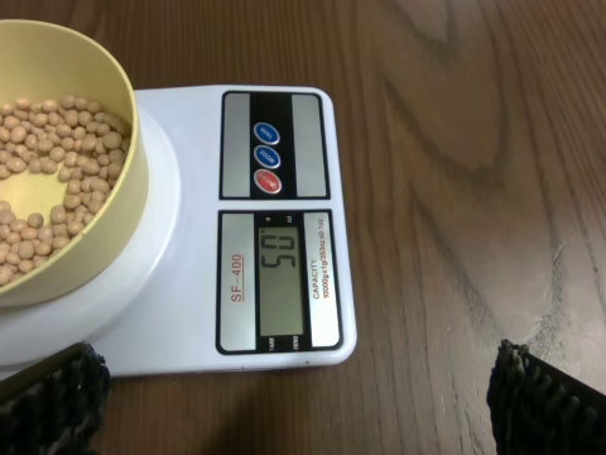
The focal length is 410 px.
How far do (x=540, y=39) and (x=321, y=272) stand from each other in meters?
0.223

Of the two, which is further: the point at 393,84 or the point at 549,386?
the point at 393,84

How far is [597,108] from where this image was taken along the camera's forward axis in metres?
0.248

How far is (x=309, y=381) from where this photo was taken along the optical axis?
0.190m

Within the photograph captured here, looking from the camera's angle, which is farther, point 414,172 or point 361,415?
point 414,172

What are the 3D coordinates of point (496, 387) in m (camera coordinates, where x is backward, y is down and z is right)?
(-0.098, 0.039, 0.047)

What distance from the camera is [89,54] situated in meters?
0.171

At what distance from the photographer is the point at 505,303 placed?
0.202 metres

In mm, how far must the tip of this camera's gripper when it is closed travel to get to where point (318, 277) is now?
99

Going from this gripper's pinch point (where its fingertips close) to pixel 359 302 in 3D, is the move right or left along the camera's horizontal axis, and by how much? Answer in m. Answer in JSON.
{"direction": "right", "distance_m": 0.029}

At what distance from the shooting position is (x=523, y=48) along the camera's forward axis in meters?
0.268

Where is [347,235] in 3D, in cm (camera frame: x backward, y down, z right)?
(-21.9, 0.4, 2.4)

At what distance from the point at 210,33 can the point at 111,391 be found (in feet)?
0.751

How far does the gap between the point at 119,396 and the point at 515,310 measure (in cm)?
19.4

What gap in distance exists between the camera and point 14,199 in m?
0.184

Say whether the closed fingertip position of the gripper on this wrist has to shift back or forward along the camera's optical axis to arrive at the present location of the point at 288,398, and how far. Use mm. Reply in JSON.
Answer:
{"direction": "forward", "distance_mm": 92}

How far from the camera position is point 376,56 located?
26.8 cm

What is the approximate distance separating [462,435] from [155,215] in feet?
0.550

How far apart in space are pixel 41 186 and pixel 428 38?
0.810 feet

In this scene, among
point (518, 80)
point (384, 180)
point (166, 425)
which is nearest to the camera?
point (166, 425)

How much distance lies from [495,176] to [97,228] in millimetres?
203

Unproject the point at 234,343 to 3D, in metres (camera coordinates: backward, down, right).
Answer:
(-0.178, 0.050, -0.030)

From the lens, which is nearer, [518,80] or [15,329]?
[15,329]

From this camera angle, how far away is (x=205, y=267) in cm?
19.0

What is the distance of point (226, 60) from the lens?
27.0 cm

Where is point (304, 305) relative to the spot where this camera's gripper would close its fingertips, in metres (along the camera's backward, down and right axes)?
(-0.092, 0.002, 0.002)

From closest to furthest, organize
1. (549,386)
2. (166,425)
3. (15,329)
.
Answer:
(549,386) → (15,329) → (166,425)
